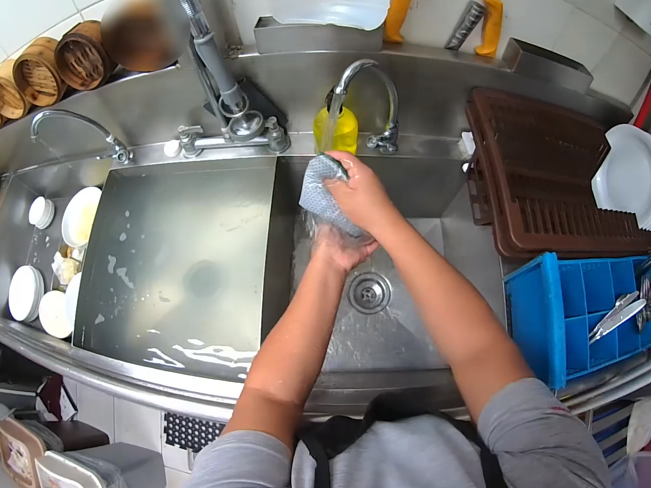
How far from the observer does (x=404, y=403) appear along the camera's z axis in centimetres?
27.1

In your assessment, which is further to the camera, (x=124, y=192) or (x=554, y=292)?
(x=124, y=192)

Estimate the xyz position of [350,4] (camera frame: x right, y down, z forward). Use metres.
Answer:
(0.035, -0.312, 0.310)

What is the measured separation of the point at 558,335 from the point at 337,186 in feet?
1.192

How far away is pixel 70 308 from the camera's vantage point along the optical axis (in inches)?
24.36

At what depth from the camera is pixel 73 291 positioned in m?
0.628

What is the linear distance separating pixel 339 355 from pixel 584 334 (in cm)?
57.4

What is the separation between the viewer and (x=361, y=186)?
34.5 centimetres

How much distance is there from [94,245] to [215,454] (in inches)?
23.55

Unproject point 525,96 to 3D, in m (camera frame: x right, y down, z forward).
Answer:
(0.377, -0.272, 0.437)

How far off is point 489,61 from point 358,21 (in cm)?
28.4

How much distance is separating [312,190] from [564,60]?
56.0 centimetres

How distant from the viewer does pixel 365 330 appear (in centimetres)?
77.4

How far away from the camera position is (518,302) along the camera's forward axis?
0.447 m

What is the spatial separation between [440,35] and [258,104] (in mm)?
350

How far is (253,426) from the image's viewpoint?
26.7 centimetres

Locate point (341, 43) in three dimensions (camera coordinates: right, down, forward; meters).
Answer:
(0.026, -0.315, 0.411)

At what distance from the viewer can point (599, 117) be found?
16.37 inches

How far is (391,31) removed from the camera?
0.404 m
